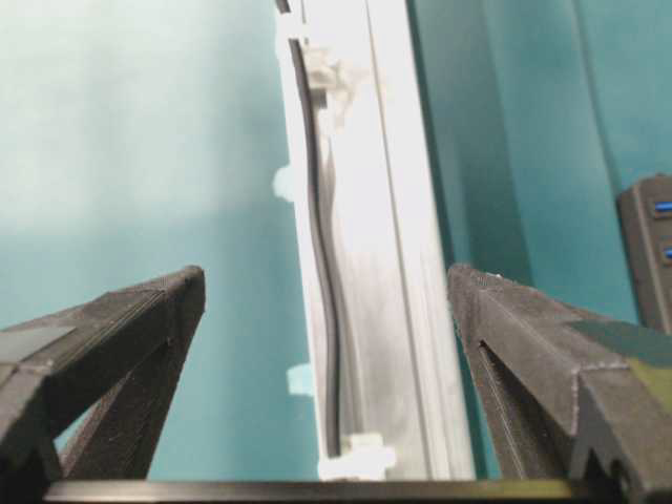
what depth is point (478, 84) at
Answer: around 33.5 cm
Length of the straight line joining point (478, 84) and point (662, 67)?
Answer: around 9.2 cm
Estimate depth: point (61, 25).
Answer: around 34.4 cm
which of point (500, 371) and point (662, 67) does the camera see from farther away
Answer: point (662, 67)
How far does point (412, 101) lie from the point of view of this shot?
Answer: around 31.7 cm
